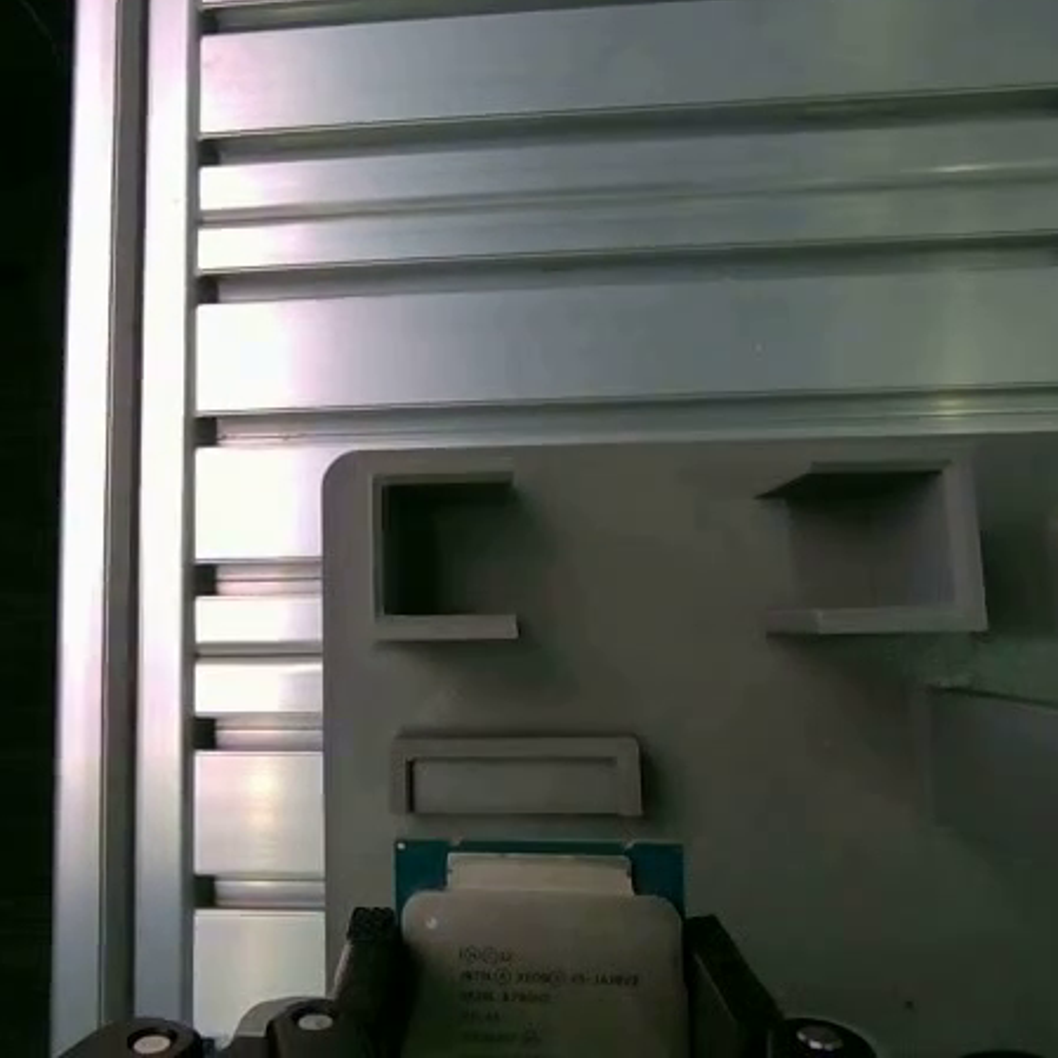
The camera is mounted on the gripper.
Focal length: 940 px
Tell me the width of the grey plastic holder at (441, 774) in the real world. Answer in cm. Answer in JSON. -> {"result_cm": 1.7}
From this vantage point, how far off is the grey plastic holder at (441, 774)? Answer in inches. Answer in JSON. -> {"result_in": 8.6}
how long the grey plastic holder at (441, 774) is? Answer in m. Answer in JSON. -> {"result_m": 0.056}
